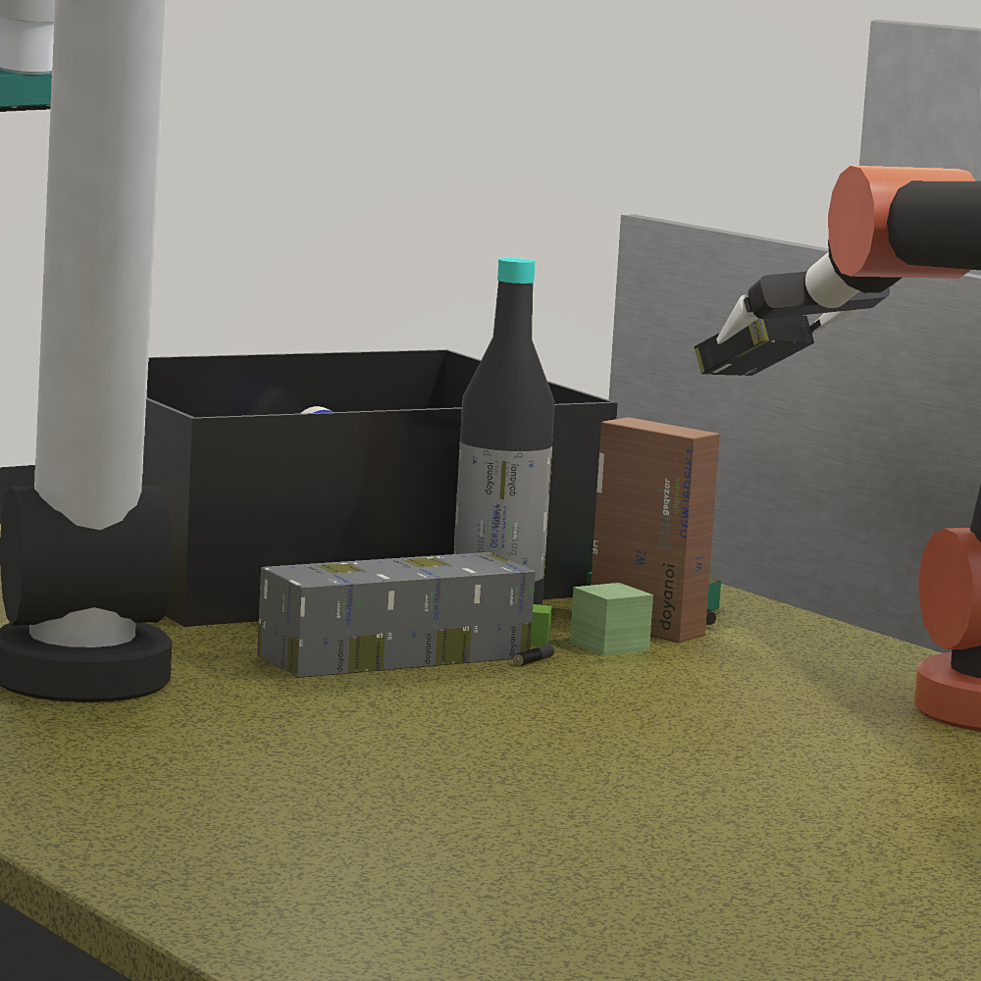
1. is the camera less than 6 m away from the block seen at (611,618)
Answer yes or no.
Yes.
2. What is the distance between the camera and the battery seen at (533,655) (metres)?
2.32
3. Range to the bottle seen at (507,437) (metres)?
2.40
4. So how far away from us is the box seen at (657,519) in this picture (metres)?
2.42
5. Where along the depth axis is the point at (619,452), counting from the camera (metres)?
2.44
